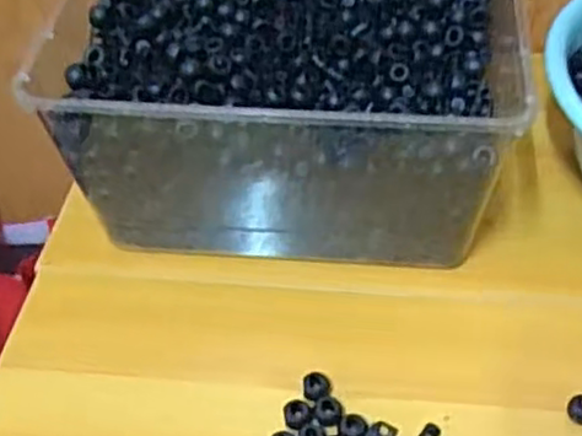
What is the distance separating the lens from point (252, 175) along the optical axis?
50.3cm

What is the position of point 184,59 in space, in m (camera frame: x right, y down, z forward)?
(-0.071, -0.106, 0.550)

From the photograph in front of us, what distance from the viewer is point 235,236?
0.547m

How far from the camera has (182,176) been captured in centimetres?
50.9

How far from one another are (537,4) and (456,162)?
0.284 metres

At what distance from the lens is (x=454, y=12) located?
0.590m

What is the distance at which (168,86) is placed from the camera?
54.2cm

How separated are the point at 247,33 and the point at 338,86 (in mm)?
75

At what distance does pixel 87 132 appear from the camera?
19.40 inches

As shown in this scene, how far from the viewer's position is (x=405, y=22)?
59.9cm

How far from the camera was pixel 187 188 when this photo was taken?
1.695 feet

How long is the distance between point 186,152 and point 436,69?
7.88 inches

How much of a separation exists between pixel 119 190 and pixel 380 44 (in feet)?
0.723

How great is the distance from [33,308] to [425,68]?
1.046 ft

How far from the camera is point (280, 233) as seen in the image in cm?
54.1

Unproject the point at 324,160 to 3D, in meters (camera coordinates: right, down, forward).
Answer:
(0.020, -0.034, 0.484)

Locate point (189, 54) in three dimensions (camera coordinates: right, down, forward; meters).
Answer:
(-0.068, -0.110, 0.554)

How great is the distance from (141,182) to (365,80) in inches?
7.26
